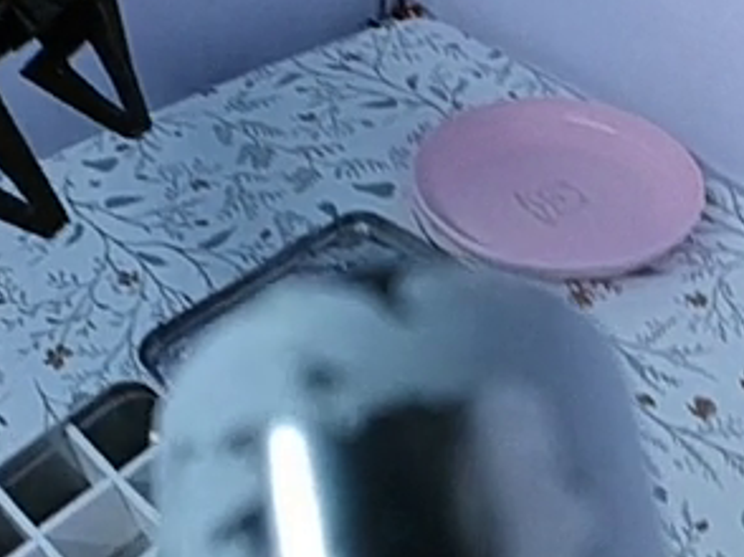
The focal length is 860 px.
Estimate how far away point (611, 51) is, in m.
0.669
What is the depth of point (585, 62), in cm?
70.1
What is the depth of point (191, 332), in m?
0.504
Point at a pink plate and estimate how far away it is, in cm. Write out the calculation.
Position in the image: (537, 186)
Opposite edges: (416, 188), (704, 188)
Span in the image = 704 - 416 = 288 px
Actual span: about 19.6 cm
Distance = focal length * actual span / span in the image = 860 * 19.6 / 288 = 58.5 cm
